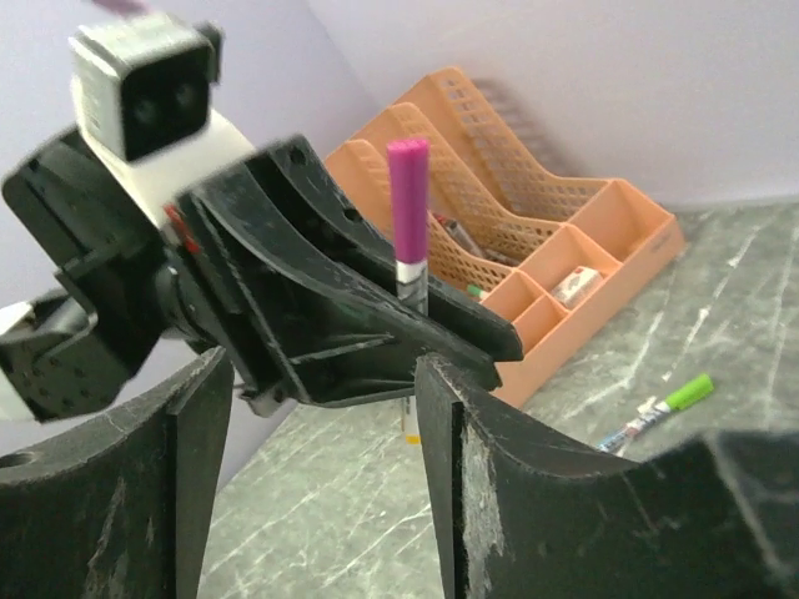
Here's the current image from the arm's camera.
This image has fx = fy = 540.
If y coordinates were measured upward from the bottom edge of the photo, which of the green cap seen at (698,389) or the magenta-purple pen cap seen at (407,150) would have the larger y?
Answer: The magenta-purple pen cap.
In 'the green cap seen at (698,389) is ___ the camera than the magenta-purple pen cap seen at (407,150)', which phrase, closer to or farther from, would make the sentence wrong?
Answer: Closer to.
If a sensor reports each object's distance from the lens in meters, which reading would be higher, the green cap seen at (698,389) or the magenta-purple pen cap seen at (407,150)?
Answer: The green cap.
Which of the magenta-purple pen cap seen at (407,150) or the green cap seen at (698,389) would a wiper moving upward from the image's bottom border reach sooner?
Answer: The green cap.
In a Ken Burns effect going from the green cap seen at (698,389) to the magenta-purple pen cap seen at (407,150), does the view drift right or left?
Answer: Left.
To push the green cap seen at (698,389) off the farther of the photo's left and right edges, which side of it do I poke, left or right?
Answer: Right.
